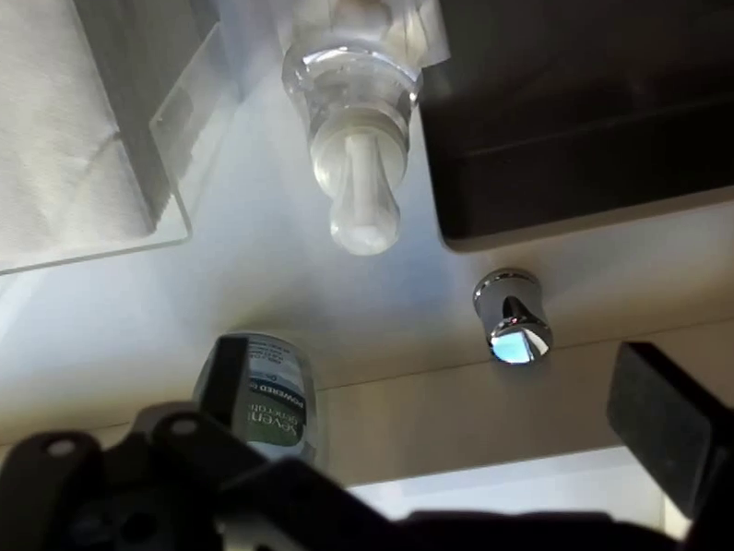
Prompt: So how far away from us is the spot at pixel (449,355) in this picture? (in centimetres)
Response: 51.8 centimetres

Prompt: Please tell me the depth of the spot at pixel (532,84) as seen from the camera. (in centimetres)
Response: 59.2 centimetres

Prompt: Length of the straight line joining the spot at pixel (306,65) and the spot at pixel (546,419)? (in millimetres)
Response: 275 millimetres

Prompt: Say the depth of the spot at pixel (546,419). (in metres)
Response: 0.462 metres

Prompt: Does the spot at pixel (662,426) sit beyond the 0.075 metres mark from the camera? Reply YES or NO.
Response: YES

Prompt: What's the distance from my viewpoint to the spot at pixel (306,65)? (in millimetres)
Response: 393 millimetres

